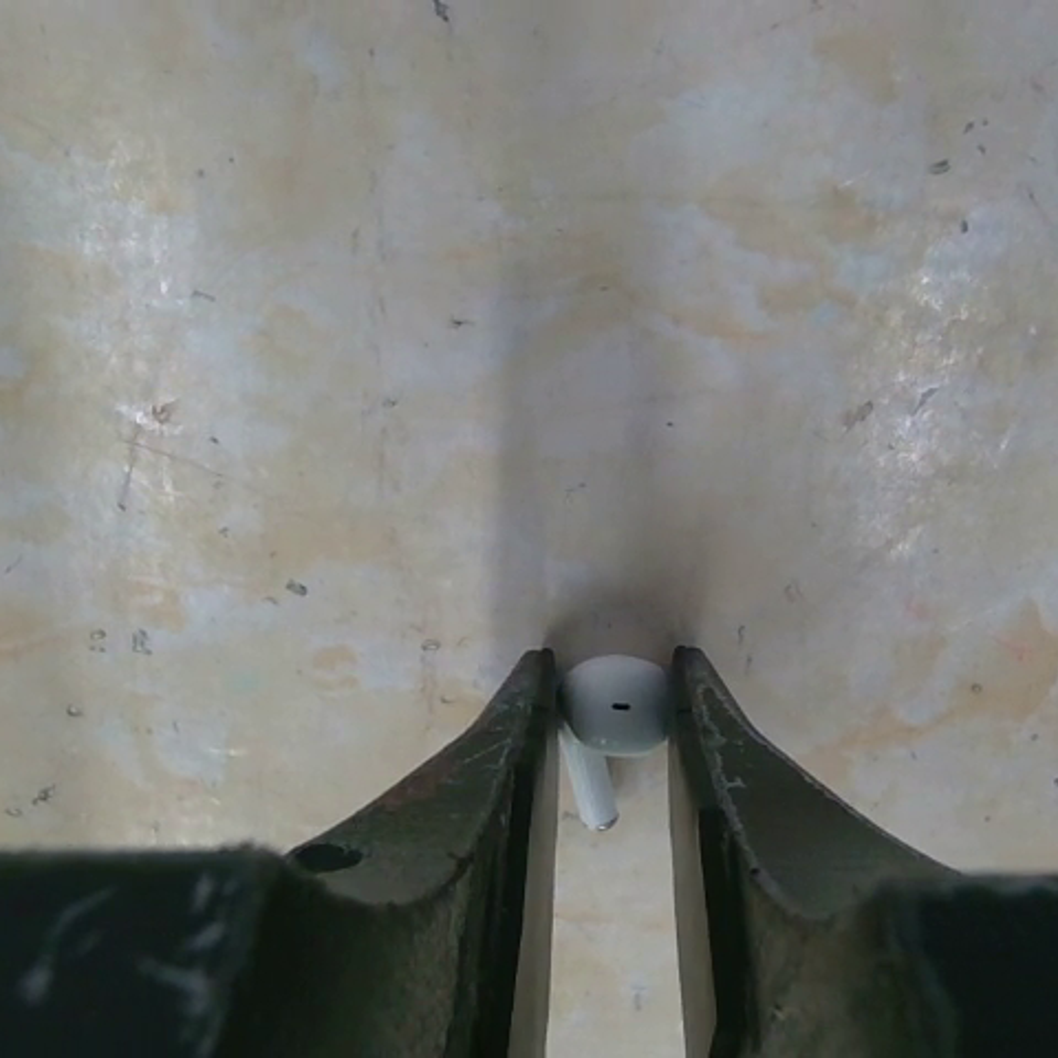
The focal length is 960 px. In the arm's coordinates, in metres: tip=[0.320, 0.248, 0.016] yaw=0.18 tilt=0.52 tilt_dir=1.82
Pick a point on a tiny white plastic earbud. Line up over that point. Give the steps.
Tiny white plastic earbud: at (613, 693)
Where the gripper would land: (618, 666)
Gap right in the picture ≈ 0.000 m
Gap up in the picture ≈ -0.001 m
Picture right, in the arm's axes = (cos(yaw), sin(yaw)) = (cos(0.18), sin(0.18)) = (0.984, 0.179)
Picture up, in the arm's axes = (-sin(yaw), cos(yaw)) = (-0.179, 0.984)
Move = gap right × picture right + gap up × picture up = 0.000 × (0.984, 0.179) + (-0.001) × (-0.179, 0.984) = (0.000, -0.001) m
Target = tip + move = (0.320, 0.248) + (0.000, -0.001) = (0.320, 0.247) m
Length of the move = √(0.000² + (-0.001)²) = 0.001 m
Already lined up (within 0.02 m)? 0.001 < 0.02, so yes
